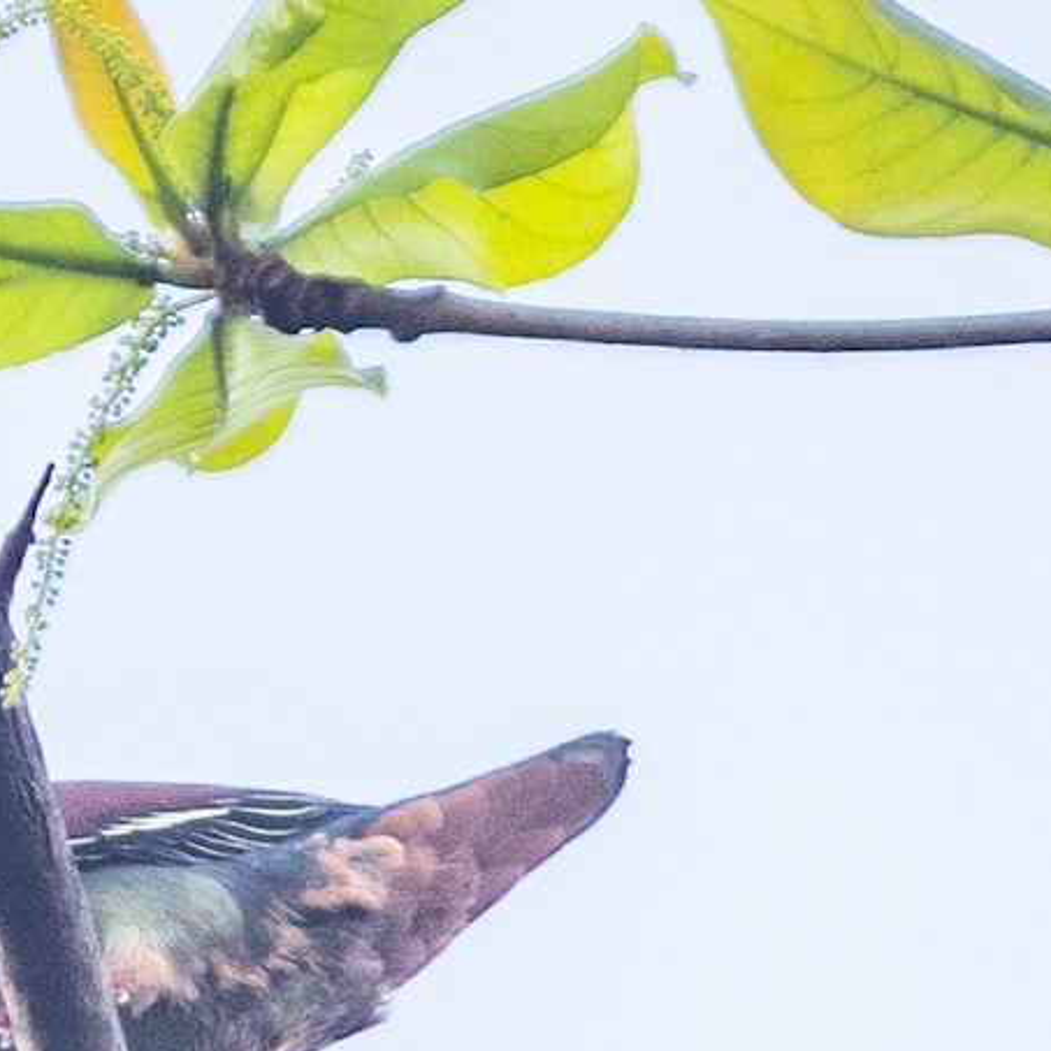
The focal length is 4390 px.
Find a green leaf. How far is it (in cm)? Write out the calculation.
Pixel: (495, 186)
Edge pixels: (298, 267), (678, 73)
Size in the image = sqrt((678 - 298)^2 + (267 - 73)^2) = 427 px
True size ≈ 10.9 cm
Distance = focal length * true size / size in the image = 4390 * 10.9 / 427 = 112.1 cm
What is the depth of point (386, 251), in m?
1.113
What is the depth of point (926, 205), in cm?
108.6
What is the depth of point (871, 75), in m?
1.080
